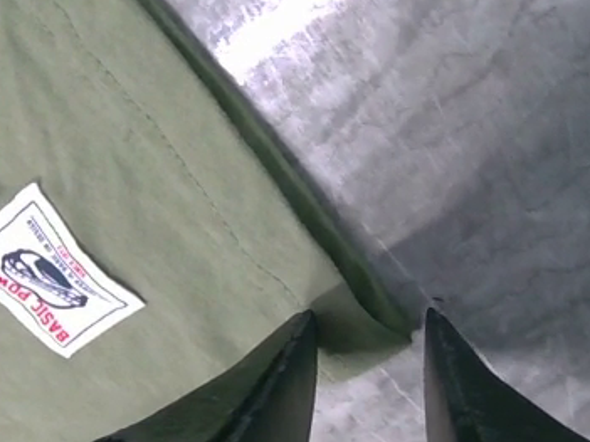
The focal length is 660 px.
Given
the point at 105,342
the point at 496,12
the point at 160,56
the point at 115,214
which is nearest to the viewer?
the point at 496,12

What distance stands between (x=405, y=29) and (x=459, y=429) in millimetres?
75

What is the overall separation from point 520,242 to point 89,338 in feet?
0.40

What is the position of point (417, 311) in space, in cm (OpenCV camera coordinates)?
(2.8, 2.1, 14.7)

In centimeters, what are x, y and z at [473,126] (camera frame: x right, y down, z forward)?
(3.4, -1.8, 12.5)

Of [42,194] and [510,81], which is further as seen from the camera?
[42,194]

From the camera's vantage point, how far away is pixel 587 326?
132 mm

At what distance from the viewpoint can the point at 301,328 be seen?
0.13 metres

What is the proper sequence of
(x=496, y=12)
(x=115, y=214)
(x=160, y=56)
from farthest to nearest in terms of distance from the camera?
1. (x=115, y=214)
2. (x=160, y=56)
3. (x=496, y=12)

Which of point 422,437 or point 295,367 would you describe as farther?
point 422,437

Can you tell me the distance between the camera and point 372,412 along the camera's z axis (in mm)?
164

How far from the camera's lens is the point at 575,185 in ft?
0.40

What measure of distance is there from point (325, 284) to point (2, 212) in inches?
3.46

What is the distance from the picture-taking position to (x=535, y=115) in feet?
0.39

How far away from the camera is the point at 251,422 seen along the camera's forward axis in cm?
8.8

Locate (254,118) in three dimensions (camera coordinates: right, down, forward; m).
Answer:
(-0.008, -0.021, 0.142)

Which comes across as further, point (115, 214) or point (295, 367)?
point (115, 214)

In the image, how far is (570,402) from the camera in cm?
14.1

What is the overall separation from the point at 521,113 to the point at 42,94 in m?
0.11

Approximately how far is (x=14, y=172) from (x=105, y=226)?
26mm

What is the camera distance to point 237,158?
0.15 meters

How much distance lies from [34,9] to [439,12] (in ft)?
0.29

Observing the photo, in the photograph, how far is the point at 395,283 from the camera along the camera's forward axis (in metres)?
0.15
